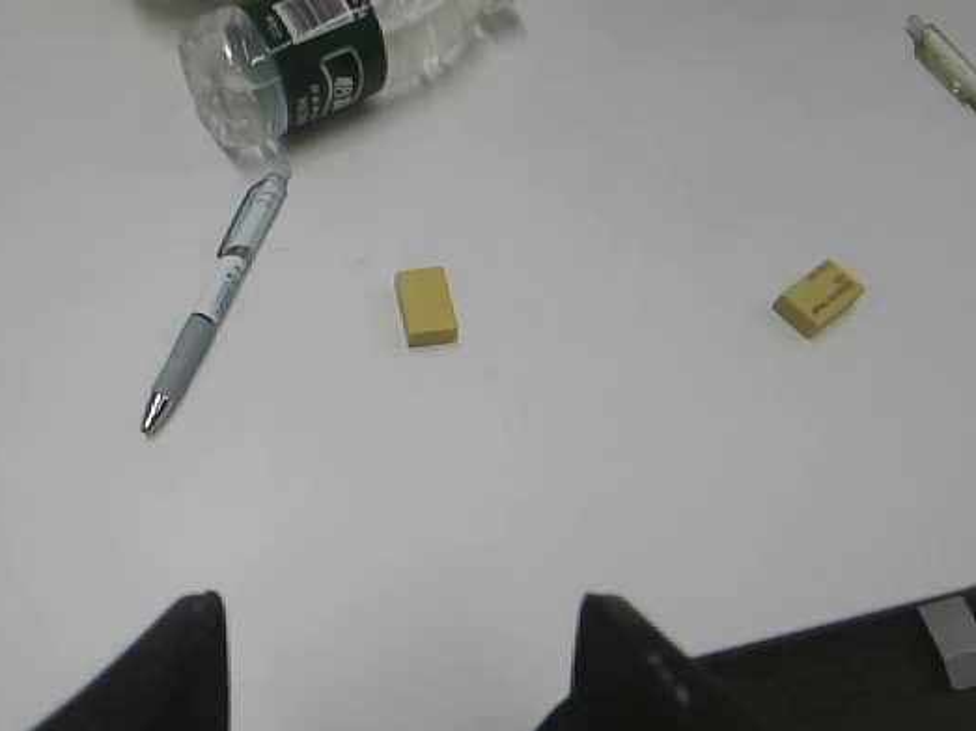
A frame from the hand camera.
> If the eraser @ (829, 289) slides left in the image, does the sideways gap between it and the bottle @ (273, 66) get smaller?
Yes.
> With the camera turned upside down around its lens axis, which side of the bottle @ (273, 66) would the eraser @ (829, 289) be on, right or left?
Left.
